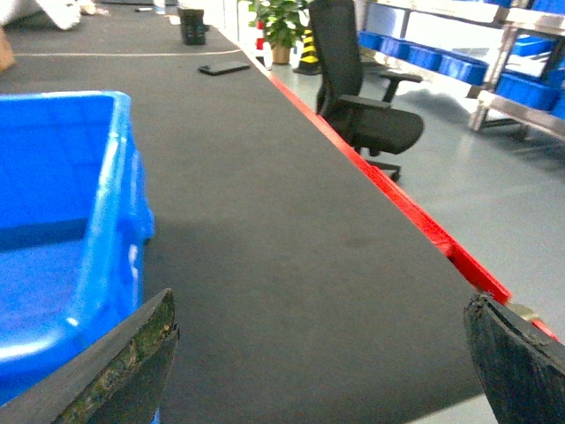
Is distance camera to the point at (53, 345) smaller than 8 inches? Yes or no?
yes

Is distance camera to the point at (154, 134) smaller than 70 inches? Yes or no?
yes

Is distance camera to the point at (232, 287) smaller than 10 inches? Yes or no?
no

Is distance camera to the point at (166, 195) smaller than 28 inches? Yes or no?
yes

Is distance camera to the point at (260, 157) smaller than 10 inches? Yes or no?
no

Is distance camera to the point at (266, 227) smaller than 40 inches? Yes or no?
yes

